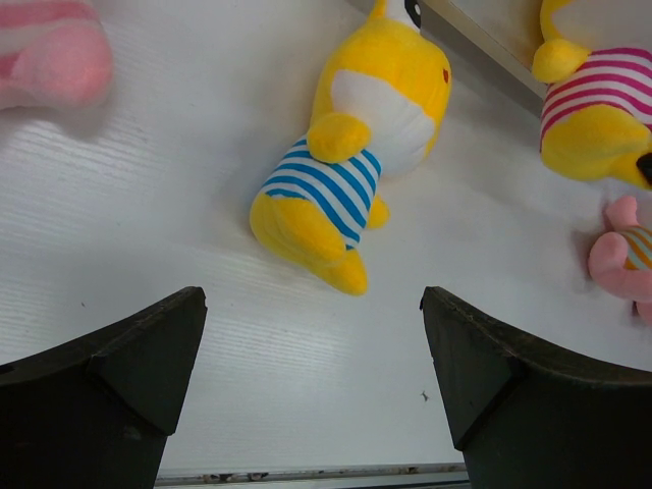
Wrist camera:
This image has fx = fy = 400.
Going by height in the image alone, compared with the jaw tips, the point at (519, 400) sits lower.
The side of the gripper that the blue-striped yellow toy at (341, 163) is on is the right.
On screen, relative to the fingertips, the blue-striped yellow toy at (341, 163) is higher.
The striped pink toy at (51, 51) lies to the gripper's left.
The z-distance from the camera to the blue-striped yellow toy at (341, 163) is 242 millimetres.
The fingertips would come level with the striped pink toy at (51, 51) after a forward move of 92 millimetres.
